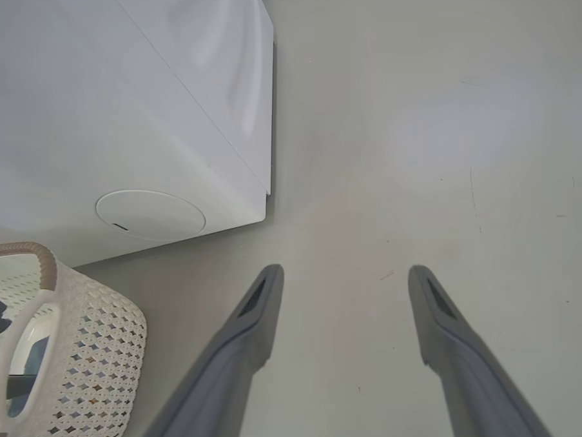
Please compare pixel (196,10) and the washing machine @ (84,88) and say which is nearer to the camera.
washing machine @ (84,88)
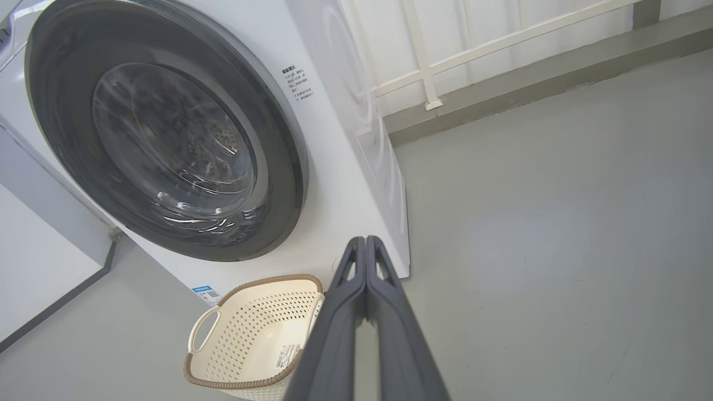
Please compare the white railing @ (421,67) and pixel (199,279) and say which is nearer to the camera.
pixel (199,279)
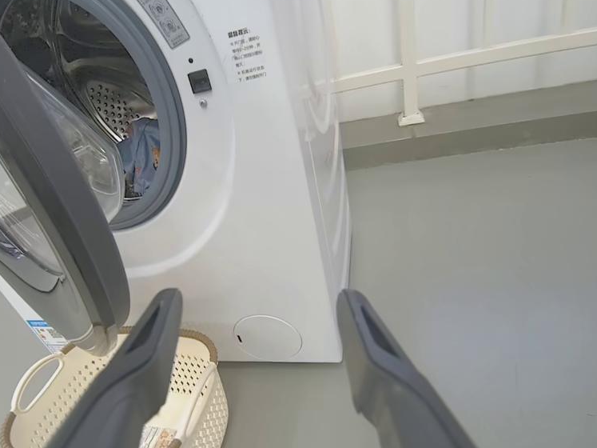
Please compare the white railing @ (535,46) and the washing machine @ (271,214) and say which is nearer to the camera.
washing machine
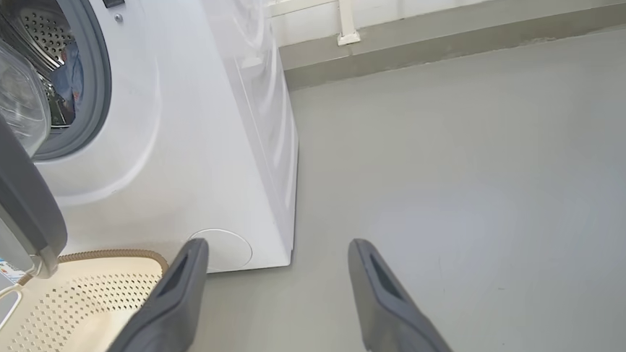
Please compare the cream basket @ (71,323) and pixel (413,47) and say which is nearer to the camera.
cream basket @ (71,323)
